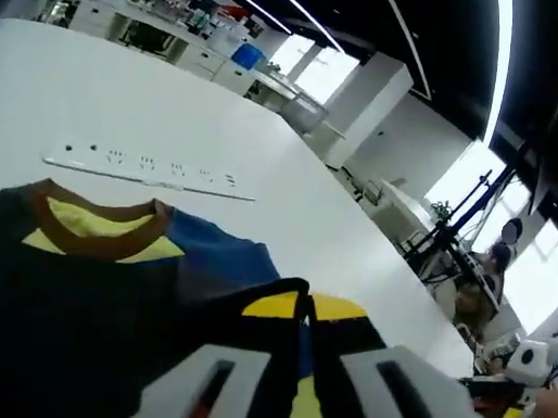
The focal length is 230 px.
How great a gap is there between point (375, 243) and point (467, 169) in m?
4.68

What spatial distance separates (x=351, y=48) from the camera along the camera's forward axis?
14.640 feet

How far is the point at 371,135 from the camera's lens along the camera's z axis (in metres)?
4.78

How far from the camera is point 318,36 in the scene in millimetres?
5088

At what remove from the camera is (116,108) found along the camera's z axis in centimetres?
26.9

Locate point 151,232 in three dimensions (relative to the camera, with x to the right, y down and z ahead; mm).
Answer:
(-115, 22, 182)

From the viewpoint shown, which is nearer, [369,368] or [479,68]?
[369,368]

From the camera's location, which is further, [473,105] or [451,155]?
[451,155]

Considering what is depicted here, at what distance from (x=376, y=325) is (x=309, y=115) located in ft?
8.20

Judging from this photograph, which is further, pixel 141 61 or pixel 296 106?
pixel 296 106

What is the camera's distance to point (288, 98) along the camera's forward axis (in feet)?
8.38

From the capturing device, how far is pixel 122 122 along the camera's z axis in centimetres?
25.9

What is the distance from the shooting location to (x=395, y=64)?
3302mm

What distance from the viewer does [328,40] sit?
4.95m

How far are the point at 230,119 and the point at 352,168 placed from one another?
4.84 meters

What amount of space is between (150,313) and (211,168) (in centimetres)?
23.9

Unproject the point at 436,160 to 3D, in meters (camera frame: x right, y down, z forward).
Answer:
(3.269, -0.995, 3.866)

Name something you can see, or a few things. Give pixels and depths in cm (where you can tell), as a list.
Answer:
- white tabletop [163, 127]: 32.2 cm
- garment [108, 290]
- brown collar [97, 227]
